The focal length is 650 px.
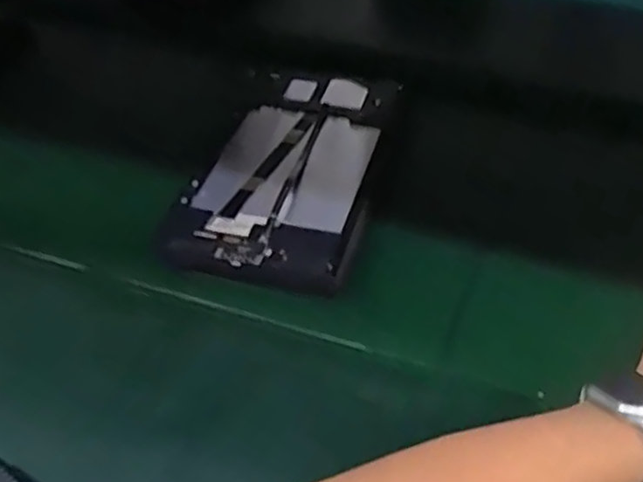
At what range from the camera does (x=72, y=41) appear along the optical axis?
2.664ft

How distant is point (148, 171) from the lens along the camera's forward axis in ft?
3.144

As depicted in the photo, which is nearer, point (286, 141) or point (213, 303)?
point (213, 303)

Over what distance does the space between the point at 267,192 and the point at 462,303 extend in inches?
7.34

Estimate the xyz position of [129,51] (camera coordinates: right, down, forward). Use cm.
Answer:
(-22.7, -23.4, 83.7)

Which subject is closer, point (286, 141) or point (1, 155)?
point (286, 141)

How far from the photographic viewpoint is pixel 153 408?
52.1 centimetres

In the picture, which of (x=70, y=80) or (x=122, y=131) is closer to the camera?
(x=70, y=80)

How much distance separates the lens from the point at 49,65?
794 millimetres

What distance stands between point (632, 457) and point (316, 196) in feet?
1.098

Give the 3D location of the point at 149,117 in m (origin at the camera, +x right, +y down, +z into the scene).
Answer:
(-0.219, -0.166, 0.909)

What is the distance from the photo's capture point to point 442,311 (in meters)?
0.490

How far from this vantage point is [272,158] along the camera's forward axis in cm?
58.3

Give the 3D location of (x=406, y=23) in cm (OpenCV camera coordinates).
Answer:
(14.4, -36.5, 105.7)

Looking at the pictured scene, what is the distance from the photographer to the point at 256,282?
1.685 feet

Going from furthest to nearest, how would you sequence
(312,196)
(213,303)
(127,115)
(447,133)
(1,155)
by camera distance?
1. (127,115)
2. (1,155)
3. (447,133)
4. (312,196)
5. (213,303)

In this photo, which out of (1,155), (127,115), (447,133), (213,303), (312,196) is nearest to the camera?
(213,303)

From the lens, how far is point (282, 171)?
22.78 inches

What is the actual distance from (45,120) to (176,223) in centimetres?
35.7

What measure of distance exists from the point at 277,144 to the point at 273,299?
15.9cm

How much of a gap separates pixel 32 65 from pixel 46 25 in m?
0.048

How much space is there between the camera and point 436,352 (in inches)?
18.67

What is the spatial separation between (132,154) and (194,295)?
0.468 m
